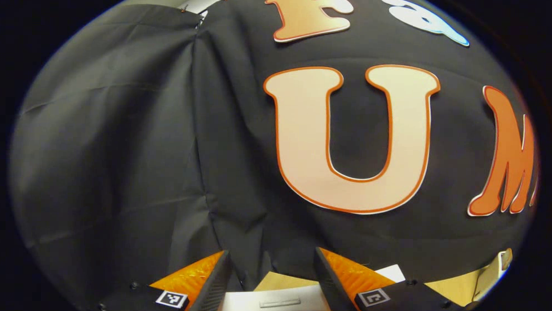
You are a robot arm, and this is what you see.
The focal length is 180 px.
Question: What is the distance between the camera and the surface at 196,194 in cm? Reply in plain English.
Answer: The z-distance from the camera to the surface at 196,194 is 46 cm.

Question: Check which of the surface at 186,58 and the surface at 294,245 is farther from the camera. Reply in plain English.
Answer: Of the surface at 186,58 and the surface at 294,245, the one farther from the camera is the surface at 186,58.

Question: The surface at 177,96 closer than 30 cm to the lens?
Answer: no

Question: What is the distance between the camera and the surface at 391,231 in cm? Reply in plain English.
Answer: The distance from the camera to the surface at 391,231 comes out to 27 cm.

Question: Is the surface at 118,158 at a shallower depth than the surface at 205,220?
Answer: yes

